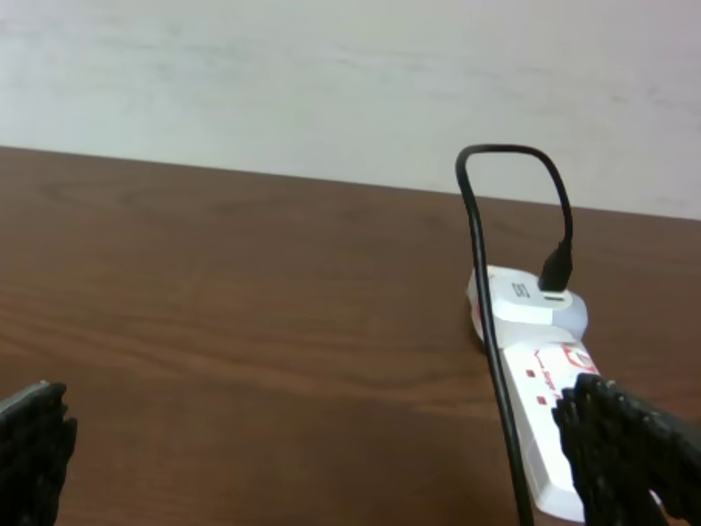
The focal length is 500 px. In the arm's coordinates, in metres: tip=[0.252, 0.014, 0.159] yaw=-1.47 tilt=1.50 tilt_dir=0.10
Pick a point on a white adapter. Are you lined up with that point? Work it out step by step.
White adapter: pixel (540, 317)
Spot straight below the gripper: below the image
Offset right in the image ~ 0.154 m
Offset up in the image ~ 0.194 m
Image right, in the arm's axes = (cos(yaw), sin(yaw)) = (cos(-1.47), sin(-1.47)) = (0.101, -0.995)
Image up, in the arm's axes = (-sin(yaw), cos(yaw)) = (0.995, 0.101)
Move = offset right * image right + offset up * image up = 0.154 * (0.101, -0.995) + 0.194 * (0.995, 0.101) = (0.209, -0.134) m
New position = tip + move = (0.252, 0.014) + (0.209, -0.134) = (0.461, -0.120) m
Distance to move = sqrt(0.209**2 + (-0.134)**2) = 0.248 m
Lined up (within 0.02 m)? 0.248 >= 0.02, so no
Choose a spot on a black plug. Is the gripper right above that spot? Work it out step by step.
Black plug: pixel (557, 269)
Spot straight below the gripper: below the image
Offset right in the image ~ 0.171 m
Offset up in the image ~ 0.219 m
Image right, in the arm's axes = (cos(yaw), sin(yaw)) = (cos(-1.47), sin(-1.47)) = (0.101, -0.995)
Image up, in the arm's axes = (-sin(yaw), cos(yaw)) = (0.995, 0.101)
Move = offset right * image right + offset up * image up = 0.171 * (0.101, -0.995) + 0.219 * (0.995, 0.101) = (0.235, -0.148) m
New position = tip + move = (0.252, 0.014) + (0.235, -0.148) = (0.487, -0.134) m
Distance to move = sqrt(0.235**2 + (-0.148)**2) = 0.278 m
Lined up (within 0.02 m)? 0.278 >= 0.02, so no
